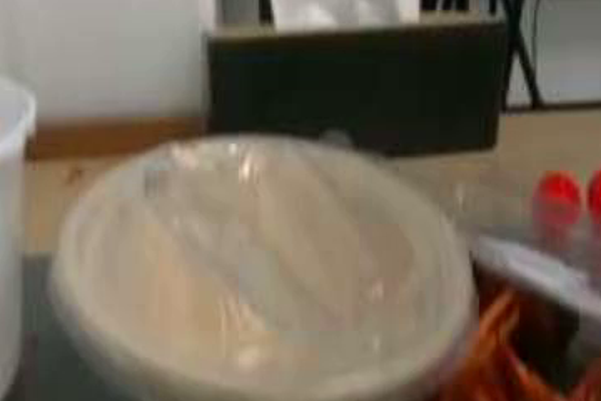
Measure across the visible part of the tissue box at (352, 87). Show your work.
Real span ≈ 22.9 cm
Edge pixels: (209, 93), (501, 81)
Span in pixels = √((501 - 209)² + (93 - 81)²) = 292 px
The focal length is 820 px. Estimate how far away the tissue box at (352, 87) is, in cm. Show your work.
Depth = focal length × real span / span in pixels = 820 × 22.9 / 292 = 64.3 cm
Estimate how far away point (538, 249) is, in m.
0.401
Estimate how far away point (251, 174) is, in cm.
37.5
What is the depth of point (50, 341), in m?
0.401
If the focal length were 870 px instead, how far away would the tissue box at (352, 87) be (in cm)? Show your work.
Depth = focal length × real span / span in pixels = 870 × 22.9 / 292 = 68.2 cm
